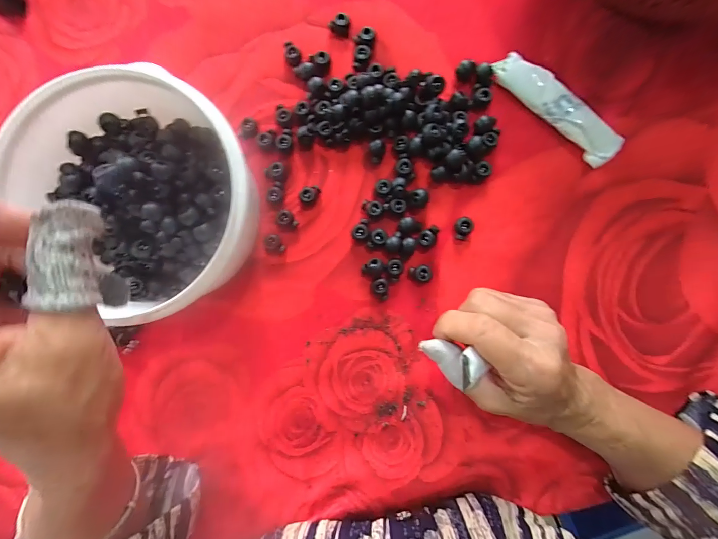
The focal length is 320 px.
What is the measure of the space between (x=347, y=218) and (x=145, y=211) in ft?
0.49

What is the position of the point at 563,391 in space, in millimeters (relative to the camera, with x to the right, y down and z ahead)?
(120, 71, 190)

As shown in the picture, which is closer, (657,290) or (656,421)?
(656,421)

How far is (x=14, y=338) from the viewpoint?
12.8 centimetres

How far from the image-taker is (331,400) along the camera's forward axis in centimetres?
27.5

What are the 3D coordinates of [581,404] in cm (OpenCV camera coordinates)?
(14.4, 8.7, 20.9)

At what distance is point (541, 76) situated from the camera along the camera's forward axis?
0.848 ft

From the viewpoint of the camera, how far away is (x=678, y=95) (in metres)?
0.27

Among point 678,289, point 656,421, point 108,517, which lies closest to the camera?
point 108,517

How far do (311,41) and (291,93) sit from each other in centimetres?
4.8

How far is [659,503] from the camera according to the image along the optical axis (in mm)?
220

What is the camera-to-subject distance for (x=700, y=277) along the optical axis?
262 millimetres

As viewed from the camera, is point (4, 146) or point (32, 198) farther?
point (32, 198)

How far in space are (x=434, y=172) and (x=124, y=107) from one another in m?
0.24

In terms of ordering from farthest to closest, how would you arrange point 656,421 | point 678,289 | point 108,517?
point 678,289 → point 656,421 → point 108,517

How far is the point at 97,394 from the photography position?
0.14 metres

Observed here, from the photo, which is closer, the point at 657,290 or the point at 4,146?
the point at 4,146

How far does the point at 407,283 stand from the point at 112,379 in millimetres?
204

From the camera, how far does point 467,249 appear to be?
27.0cm

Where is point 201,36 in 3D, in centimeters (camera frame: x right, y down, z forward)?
(-13.7, -20.3, 28.2)

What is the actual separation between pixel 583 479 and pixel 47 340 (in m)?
0.36

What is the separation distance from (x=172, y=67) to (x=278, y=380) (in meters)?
0.28

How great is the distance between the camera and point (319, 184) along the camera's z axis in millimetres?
280
